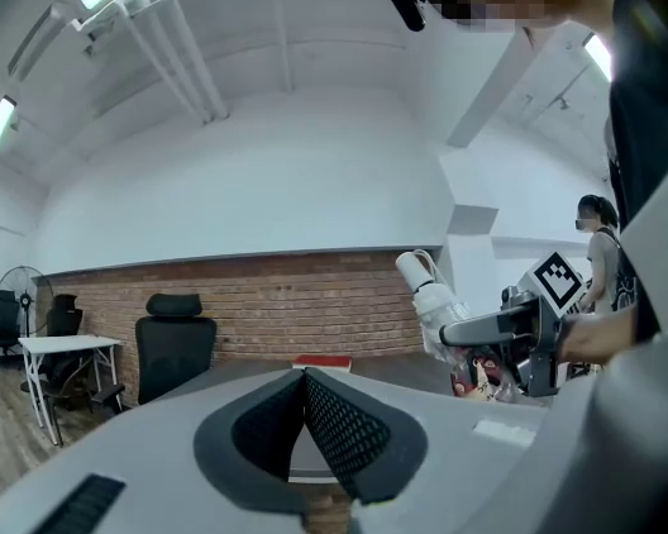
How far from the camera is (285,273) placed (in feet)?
4.327

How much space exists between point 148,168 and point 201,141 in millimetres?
637

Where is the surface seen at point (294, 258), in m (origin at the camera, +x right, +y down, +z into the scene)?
(-0.284, -0.060, 1.345)

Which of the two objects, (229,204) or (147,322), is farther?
(229,204)

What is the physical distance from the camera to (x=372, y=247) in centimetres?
127.8

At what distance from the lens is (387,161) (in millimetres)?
1402

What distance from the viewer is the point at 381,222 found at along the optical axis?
1299 mm

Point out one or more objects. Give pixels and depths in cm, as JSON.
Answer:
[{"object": "umbrella", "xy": [430, 292], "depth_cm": 25.5}]

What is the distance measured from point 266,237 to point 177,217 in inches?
31.45

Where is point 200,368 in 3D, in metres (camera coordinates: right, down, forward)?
(-0.800, 0.634, 0.915)

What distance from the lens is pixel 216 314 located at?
1.219 m

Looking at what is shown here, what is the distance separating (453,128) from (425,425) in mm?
1728

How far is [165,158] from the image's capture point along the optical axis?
4.207 feet

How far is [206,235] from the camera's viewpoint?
118.6 centimetres

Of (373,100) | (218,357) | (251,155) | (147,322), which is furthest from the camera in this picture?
(373,100)

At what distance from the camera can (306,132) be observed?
1408 millimetres

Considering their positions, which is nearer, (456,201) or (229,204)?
(456,201)

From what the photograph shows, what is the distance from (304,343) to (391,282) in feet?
2.458
